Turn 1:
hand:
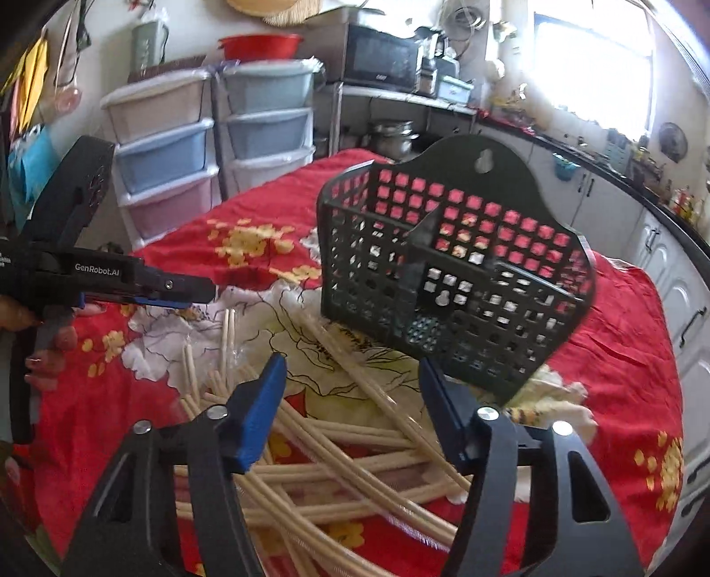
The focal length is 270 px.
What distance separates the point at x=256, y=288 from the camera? 10.0 inches
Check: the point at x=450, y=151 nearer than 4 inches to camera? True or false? False
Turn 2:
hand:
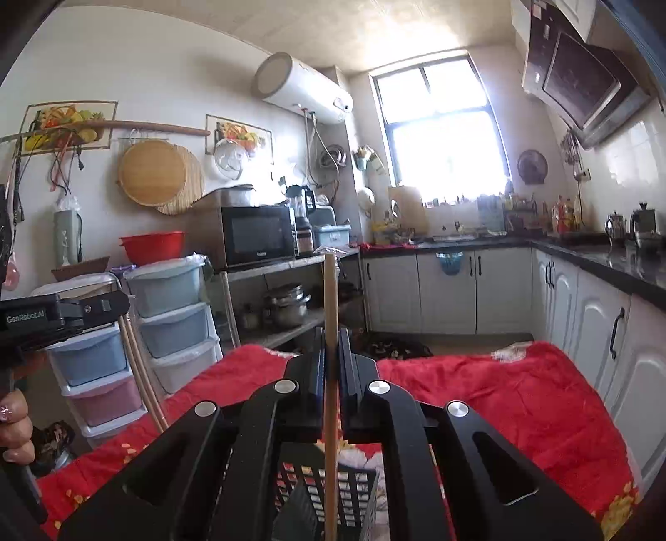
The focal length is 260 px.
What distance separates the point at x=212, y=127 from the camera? 50.1 inches
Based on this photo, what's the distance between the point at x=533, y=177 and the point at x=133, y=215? 107.3 inches
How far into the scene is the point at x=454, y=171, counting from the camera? 78.8 inches
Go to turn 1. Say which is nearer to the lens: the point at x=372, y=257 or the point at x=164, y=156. The point at x=372, y=257
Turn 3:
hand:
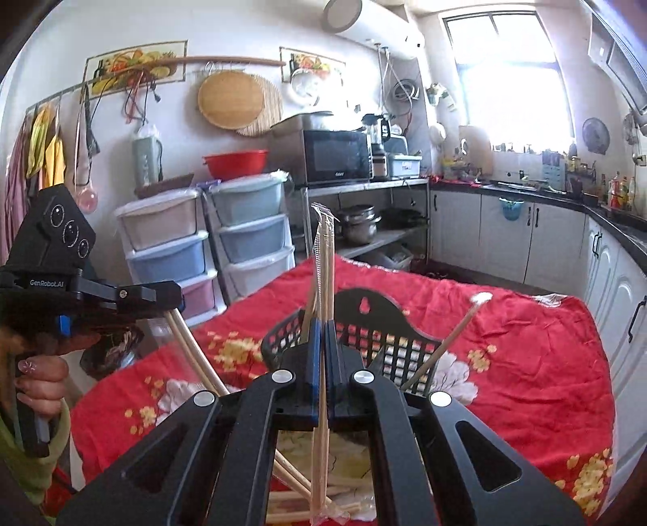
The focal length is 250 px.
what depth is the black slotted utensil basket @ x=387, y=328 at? 9.6 inches
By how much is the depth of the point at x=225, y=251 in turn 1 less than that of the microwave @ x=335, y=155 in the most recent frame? 32.4 inches
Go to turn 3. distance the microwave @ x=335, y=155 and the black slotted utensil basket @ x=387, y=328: 41.5 inches
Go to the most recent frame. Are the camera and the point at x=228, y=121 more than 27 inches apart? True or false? True
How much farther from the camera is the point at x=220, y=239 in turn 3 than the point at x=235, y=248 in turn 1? 25.5 inches
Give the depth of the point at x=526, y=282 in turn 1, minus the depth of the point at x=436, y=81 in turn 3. -63.2 inches
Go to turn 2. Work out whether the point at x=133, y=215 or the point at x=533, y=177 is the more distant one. The point at x=533, y=177
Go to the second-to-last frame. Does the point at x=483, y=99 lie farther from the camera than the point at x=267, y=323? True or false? True
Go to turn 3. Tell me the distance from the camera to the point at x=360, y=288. 9.8 inches
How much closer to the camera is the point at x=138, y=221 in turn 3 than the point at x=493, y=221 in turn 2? 42.7 inches
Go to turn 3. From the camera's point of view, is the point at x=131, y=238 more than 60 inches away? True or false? False
